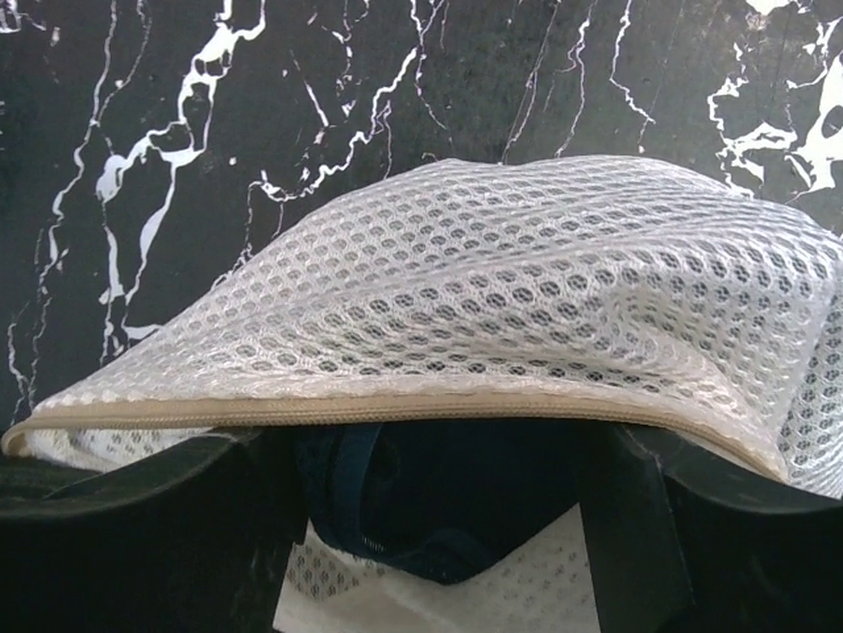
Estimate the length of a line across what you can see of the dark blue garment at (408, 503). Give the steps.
True size ≈ 6.1 cm
Endpoints: (308, 508), (574, 496)
Size in pixels = √((574 − 308)² + (508 − 496)²) = 266 px
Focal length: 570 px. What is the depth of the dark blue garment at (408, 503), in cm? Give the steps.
Depth = focal length × true size / size in pixels = 570 × 6.1 / 266 = 13.1 cm
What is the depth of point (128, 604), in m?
0.062
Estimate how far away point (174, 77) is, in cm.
22.5
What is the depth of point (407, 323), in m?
0.106
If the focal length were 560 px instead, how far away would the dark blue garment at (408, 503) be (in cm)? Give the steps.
Depth = focal length × true size / size in pixels = 560 × 6.1 / 266 = 12.8 cm
